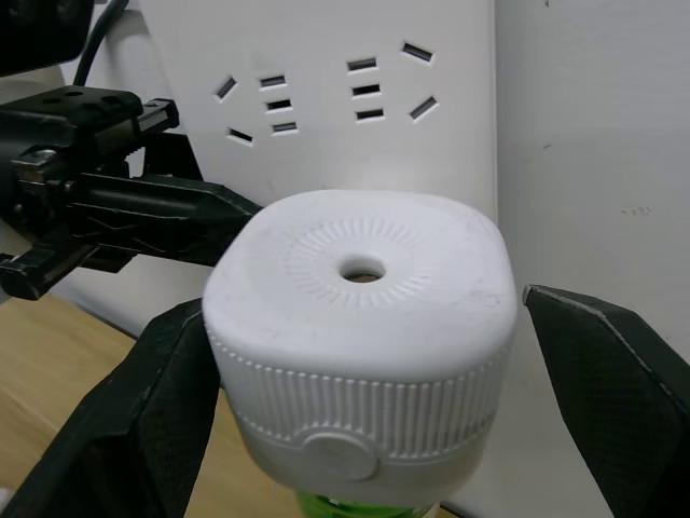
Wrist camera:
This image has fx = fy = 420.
range the point at (x=290, y=441) to the mosquito repellent heater located at (x=361, y=362) = 2.3 cm
the mosquito repellent heater located at (x=361, y=362) or the point at (x=398, y=207) nearer camera = The mosquito repellent heater located at (x=361, y=362)
farther item, the point at (x=623, y=499) vs the point at (x=427, y=212) = The point at (x=427, y=212)
the point at (x=111, y=107) → the point at (x=386, y=71) length = 9.7 cm
the point at (x=111, y=107) camera range = 13.9 cm
lens-to-point at (x=290, y=441) distance = 7.4 cm
depth reading for the point at (x=386, y=71) = 10.2 cm
the point at (x=451, y=464) depth (from camera) = 7.6 cm
